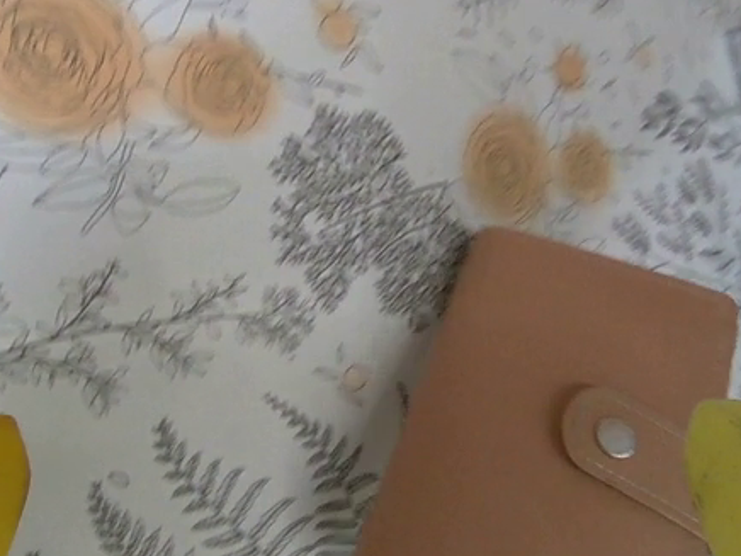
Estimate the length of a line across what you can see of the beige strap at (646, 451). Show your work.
True size ~ 2.0 cm
Edge pixels: (623, 492), (663, 422)
Apparent size = sqrt((663 - 623)**2 + (492 - 422)**2) = 81 px
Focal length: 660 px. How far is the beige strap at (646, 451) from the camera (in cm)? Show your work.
Distance from the camera = focal length * true size / apparent size = 660 * 2.0 / 81 = 16.3 cm
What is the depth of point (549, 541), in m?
0.160
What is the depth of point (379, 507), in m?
0.168
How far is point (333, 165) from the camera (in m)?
0.194
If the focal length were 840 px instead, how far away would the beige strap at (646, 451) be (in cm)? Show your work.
Distance from the camera = focal length * true size / apparent size = 840 * 2.0 / 81 = 20.7 cm
